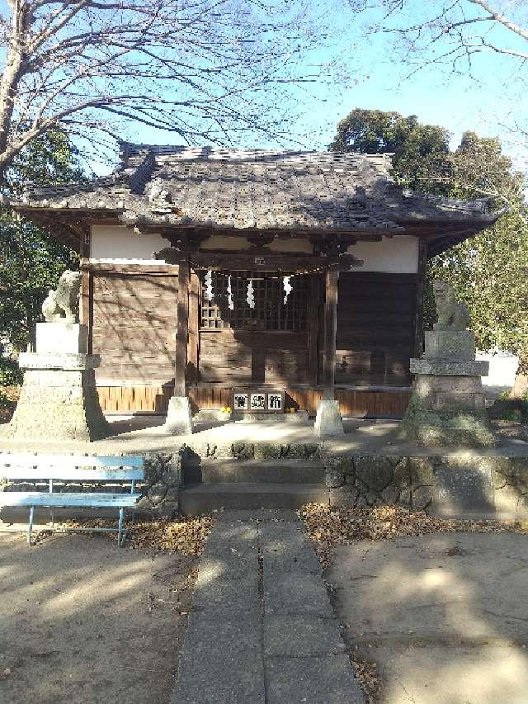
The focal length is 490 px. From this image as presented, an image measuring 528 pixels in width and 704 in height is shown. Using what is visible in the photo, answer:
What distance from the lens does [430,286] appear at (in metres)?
16.3

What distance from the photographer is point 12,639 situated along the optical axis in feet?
11.9

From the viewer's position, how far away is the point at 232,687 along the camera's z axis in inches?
117

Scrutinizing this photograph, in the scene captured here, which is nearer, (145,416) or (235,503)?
(235,503)

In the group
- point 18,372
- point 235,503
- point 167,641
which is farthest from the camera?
point 18,372

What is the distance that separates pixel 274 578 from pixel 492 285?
39.9 ft

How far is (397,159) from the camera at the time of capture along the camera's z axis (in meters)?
24.0

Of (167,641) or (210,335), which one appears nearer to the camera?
(167,641)

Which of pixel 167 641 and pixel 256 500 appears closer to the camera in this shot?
pixel 167 641

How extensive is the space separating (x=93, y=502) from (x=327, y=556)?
260 cm

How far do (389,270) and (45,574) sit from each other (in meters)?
8.22

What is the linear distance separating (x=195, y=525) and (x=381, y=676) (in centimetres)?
308

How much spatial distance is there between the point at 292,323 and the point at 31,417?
528 cm

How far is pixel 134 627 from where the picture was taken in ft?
12.5

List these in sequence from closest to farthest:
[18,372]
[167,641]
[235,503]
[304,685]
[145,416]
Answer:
1. [304,685]
2. [167,641]
3. [235,503]
4. [145,416]
5. [18,372]

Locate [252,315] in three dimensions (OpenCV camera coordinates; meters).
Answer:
(-0.25, -0.75, 10.09)

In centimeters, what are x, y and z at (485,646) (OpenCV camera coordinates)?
(162, 215, 356)

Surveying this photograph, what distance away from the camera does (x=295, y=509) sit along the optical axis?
20.7 ft

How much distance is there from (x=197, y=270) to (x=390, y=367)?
452cm

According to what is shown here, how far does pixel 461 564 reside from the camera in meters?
4.93

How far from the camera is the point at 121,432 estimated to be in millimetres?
7852

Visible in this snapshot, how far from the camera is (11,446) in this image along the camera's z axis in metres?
6.66

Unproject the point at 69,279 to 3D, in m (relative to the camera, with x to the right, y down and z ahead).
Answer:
(-3.04, -1.14, 7.61)
